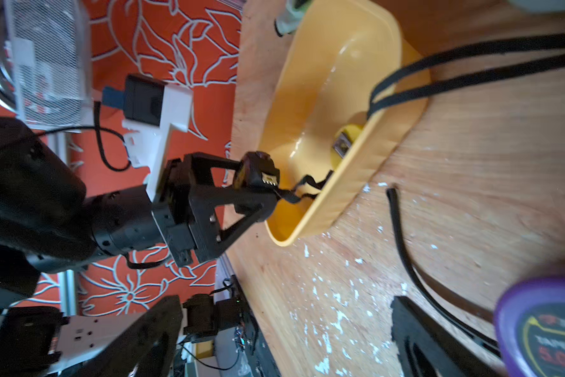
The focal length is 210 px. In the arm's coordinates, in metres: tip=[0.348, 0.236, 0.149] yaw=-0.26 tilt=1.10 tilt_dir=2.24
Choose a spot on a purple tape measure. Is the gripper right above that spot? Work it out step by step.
Purple tape measure: pixel (541, 353)
Where the gripper would land: (442, 266)
Error right in the picture: about 0.054 m
Error up in the picture: about -0.022 m
Picture right, in the arm's axes = (cos(yaw), sin(yaw)) = (cos(-0.26), sin(-0.26)) = (0.966, -0.257)
Picture up, in the arm's axes = (-sin(yaw), cos(yaw)) = (0.257, 0.966)
Move = error right * picture right + error up * picture up = 0.054 * (0.966, -0.257) + (-0.022) * (0.257, 0.966) = (0.047, -0.035) m
Goal = tip + move = (0.348, 0.236) + (0.047, -0.035) = (0.395, 0.201) m
Length of the move = sqrt(0.047^2 + (-0.035)^2) = 0.059 m
Lined up (within 0.02 m)? 0.059 >= 0.02, so no
